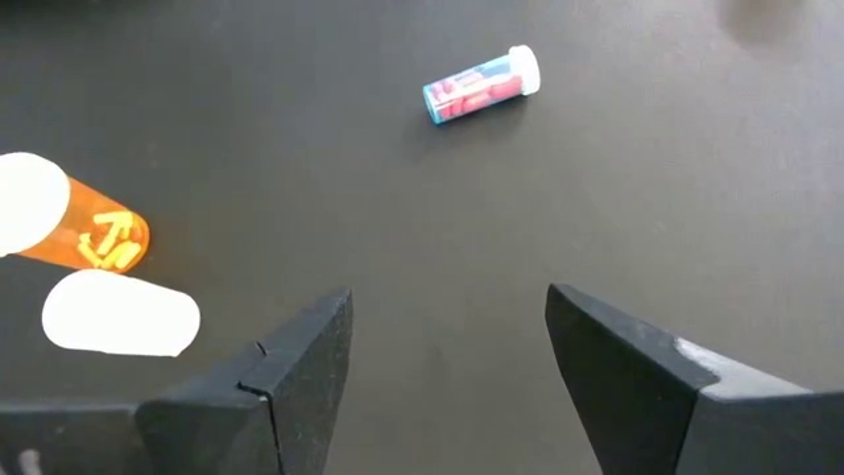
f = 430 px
Question: width of the pink bottle seen at column 482, row 82?
Answer: 2 centimetres.

Question: Which of the orange bottle seen at column 73, row 223 or the pink bottle seen at column 482, row 82 is the shorter distance from the camera?
A. the orange bottle
B. the pink bottle
Answer: A.

Question: What is the longest measurement of the pink bottle seen at column 482, row 82?
A. 4 centimetres
B. 7 centimetres
C. 2 centimetres
Answer: B.

